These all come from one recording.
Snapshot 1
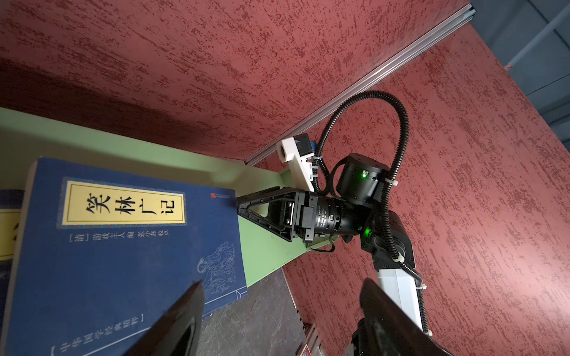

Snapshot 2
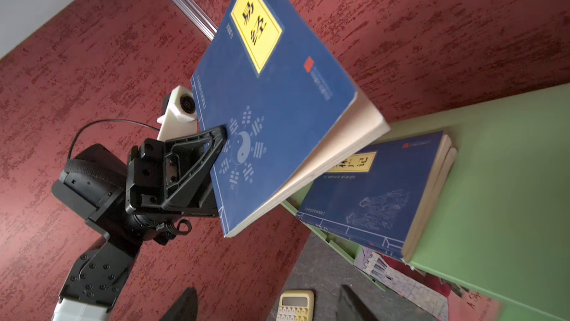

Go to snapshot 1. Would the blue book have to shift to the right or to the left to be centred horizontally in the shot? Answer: Right
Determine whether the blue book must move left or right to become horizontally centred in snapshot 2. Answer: Left
